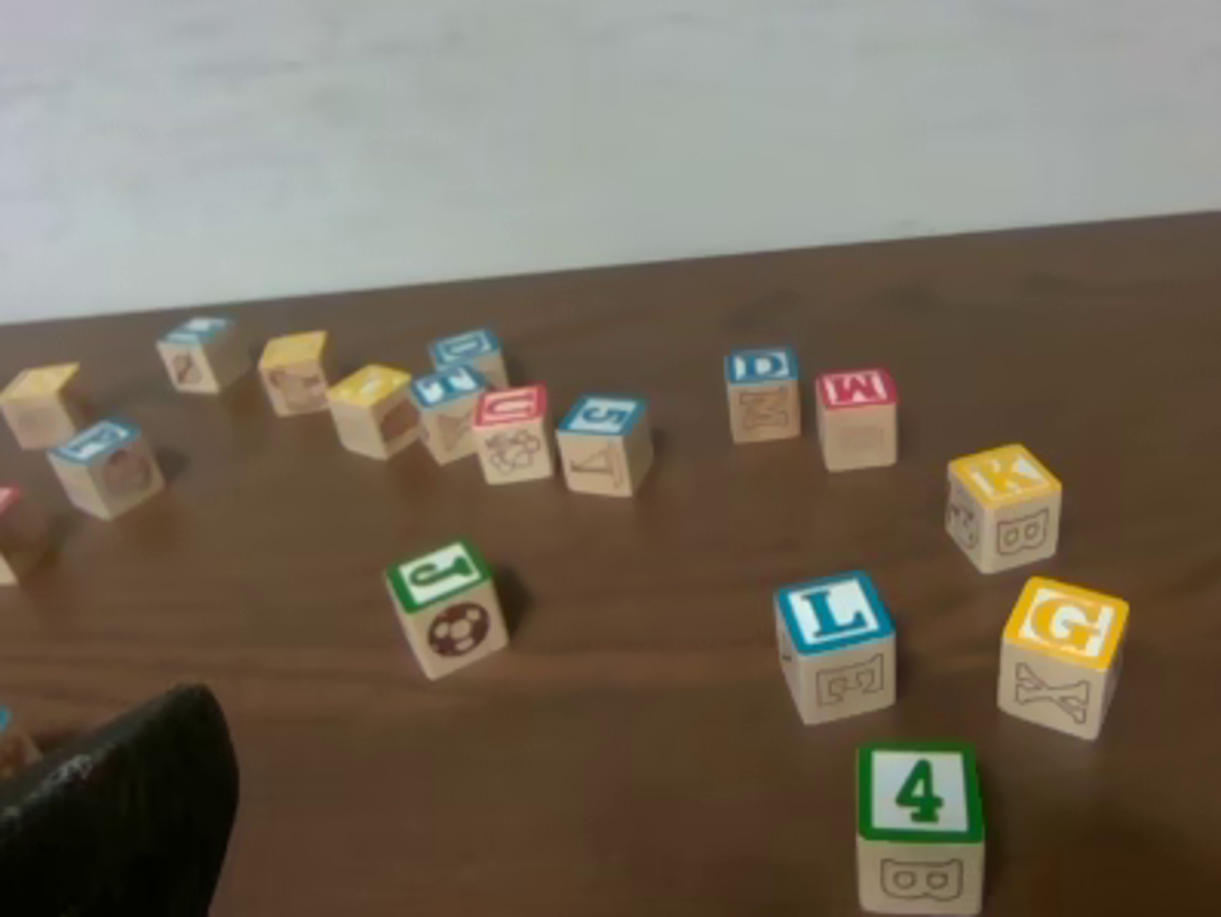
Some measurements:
How wide is the green block at x=918, y=805 from the gripper's point of view?
1: 3.0cm 2: 1.9cm 3: 1.2cm 4: 0.8cm
Answer: 1
Please tell me the depth of the green block at x=918, y=805 as seen from the camera.
1: 13.1cm 2: 7.0cm 3: 3.8cm 4: 24.4cm
Answer: 4
